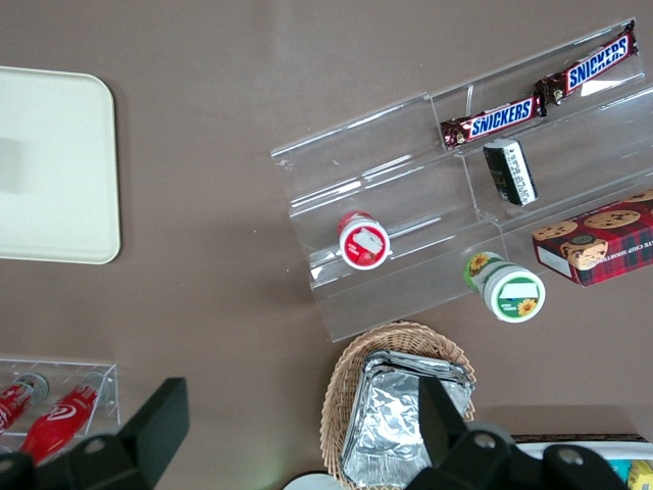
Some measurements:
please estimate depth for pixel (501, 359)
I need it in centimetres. 65.0 centimetres
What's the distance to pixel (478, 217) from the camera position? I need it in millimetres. 585 millimetres
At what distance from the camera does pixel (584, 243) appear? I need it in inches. 15.2 inches
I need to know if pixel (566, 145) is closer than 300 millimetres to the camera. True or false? false
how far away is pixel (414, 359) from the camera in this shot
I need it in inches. 22.5 inches
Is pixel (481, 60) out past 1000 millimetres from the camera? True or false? false
